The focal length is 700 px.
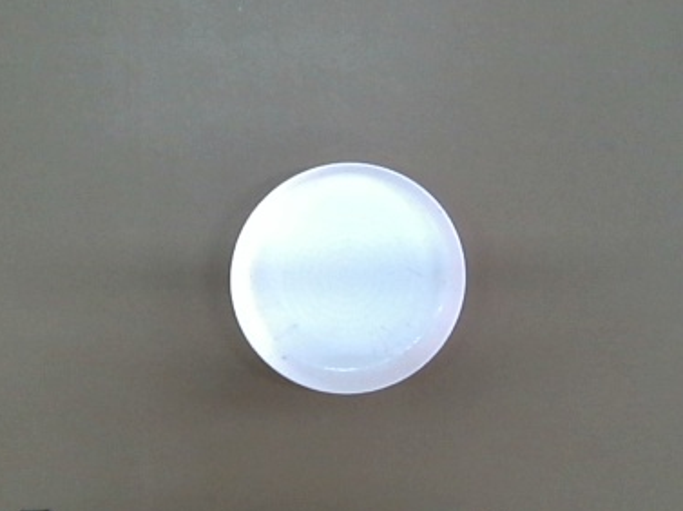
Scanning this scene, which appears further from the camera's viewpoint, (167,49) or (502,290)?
(502,290)

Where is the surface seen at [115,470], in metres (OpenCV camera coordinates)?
(-0.191, 0.181, 0.578)

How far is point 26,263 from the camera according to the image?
1.798 ft

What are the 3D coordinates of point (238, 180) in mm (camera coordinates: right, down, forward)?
(-82, -59, 552)

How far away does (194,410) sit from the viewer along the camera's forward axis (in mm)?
576

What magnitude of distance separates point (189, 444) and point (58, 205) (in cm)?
22.3

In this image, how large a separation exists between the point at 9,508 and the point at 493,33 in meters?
0.555

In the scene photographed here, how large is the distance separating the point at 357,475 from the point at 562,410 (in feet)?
0.600

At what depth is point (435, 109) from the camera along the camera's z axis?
555 mm

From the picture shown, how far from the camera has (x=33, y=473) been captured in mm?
572

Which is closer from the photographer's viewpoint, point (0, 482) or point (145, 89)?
point (145, 89)

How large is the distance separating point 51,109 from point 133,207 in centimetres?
9.6

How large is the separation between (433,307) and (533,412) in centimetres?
12.9

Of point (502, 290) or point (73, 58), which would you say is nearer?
point (73, 58)

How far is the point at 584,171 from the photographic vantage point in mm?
571

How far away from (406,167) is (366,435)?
8.89 inches

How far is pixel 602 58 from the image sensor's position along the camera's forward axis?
56.0cm

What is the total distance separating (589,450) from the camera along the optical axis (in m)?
0.607

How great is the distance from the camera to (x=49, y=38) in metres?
0.525

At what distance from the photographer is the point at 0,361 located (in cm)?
55.7

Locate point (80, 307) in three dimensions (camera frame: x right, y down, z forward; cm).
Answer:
(-21.1, 4.2, 55.6)
